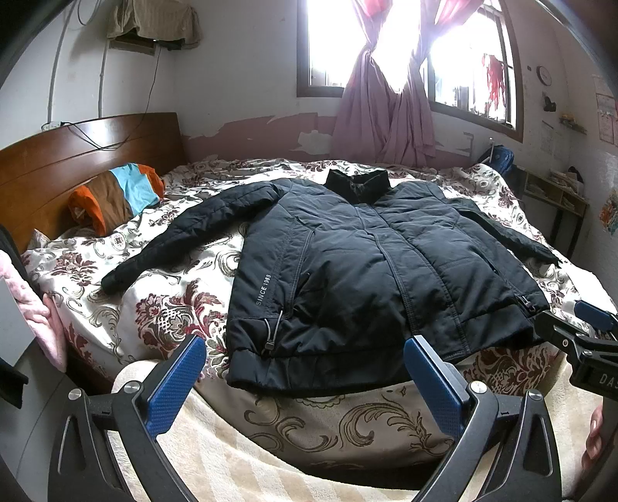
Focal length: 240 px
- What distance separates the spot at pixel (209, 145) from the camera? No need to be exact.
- 137 centimeters
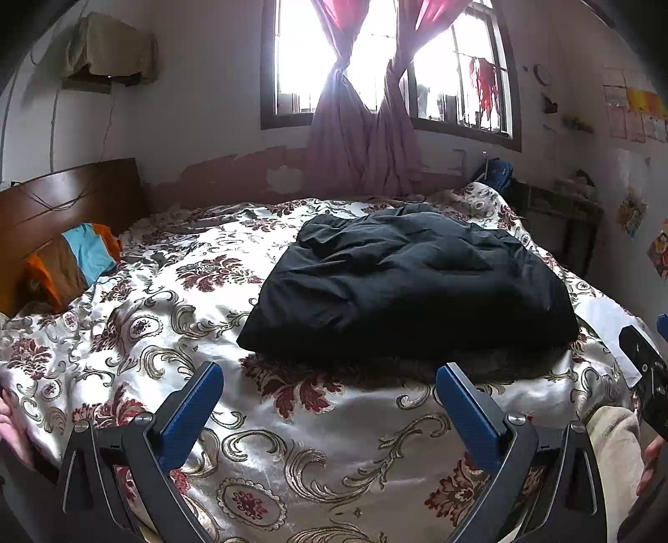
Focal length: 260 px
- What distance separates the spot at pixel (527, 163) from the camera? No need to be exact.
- 126 centimeters
